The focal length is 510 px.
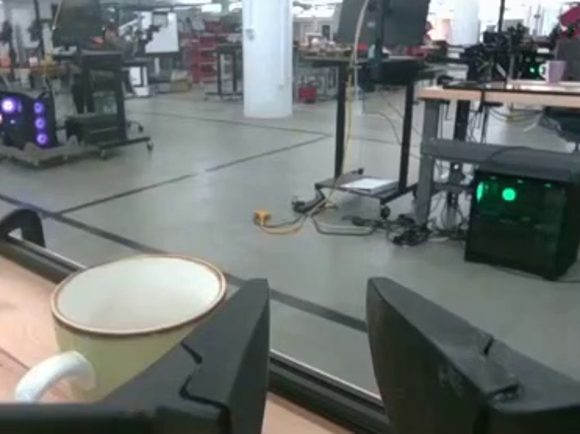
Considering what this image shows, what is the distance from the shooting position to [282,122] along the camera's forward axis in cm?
593.0

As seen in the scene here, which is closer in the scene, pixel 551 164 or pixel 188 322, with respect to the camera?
pixel 188 322

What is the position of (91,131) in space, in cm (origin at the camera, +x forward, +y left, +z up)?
(460.4, 184.2, 79.0)

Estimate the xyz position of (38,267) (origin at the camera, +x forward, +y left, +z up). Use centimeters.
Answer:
(55.6, 28.2, -5.7)

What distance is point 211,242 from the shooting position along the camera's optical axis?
2.81 metres

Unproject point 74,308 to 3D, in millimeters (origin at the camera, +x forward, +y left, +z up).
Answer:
(273, 118, -50)

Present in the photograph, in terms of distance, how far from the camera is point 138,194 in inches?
139.81

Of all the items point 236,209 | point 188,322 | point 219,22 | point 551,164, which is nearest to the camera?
point 188,322

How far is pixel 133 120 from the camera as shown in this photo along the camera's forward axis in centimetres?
543.5

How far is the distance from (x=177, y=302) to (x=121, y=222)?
2.94 m

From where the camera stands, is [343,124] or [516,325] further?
[343,124]

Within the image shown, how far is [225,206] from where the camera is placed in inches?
132.58

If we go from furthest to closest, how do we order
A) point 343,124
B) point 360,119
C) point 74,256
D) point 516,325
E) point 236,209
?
point 360,119
point 343,124
point 236,209
point 74,256
point 516,325

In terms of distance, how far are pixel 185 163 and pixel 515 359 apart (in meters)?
4.43

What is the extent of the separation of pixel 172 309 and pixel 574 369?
1.89 m

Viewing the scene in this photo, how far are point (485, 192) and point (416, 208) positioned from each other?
1.641 ft

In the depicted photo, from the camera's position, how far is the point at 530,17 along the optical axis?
459.2 cm

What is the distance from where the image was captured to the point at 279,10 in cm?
535.3

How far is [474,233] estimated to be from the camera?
2.56 meters

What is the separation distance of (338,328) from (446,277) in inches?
28.40

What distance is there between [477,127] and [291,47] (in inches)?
126.27

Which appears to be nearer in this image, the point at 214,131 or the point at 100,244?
the point at 100,244

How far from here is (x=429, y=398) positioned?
74 millimetres
